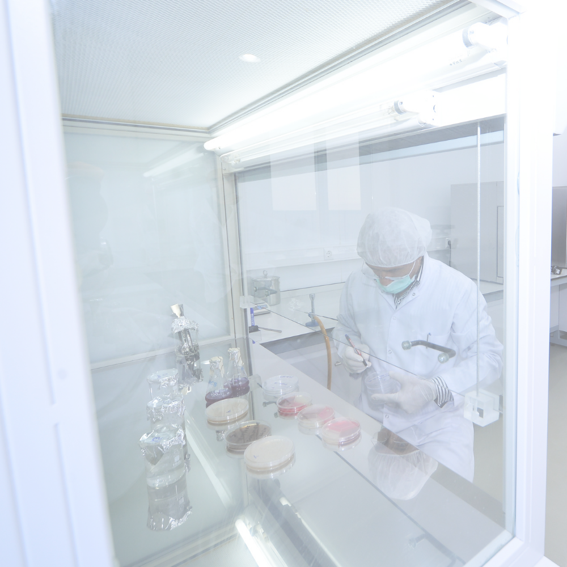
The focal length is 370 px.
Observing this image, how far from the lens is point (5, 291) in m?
0.28

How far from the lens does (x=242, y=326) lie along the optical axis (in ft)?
5.12

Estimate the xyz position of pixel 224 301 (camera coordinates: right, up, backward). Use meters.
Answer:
(-0.23, -0.07, -1.48)

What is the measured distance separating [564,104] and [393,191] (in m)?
0.40

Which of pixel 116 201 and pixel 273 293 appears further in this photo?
pixel 273 293

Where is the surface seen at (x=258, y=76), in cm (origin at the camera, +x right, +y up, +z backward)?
(-6, 50, -91)

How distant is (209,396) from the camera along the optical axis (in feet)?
3.55

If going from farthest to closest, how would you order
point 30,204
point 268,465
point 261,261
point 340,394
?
point 261,261, point 340,394, point 268,465, point 30,204

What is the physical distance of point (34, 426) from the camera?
12.0 inches

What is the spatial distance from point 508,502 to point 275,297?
1008mm

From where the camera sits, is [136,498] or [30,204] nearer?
[30,204]

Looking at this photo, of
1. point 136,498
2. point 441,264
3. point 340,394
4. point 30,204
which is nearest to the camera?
point 30,204

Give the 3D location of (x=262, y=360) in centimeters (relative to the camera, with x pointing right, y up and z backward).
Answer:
(-8, -30, -143)

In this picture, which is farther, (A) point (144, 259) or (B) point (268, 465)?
(A) point (144, 259)

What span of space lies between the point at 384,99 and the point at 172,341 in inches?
35.1

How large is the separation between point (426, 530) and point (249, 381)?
2.21ft

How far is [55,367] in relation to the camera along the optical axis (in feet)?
1.02

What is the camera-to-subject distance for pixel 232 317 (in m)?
1.52

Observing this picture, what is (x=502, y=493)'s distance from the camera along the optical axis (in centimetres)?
77

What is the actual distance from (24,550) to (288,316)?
128cm

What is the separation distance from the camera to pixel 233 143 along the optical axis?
1178 mm

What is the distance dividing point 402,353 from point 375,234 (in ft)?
1.30

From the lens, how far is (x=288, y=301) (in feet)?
4.99
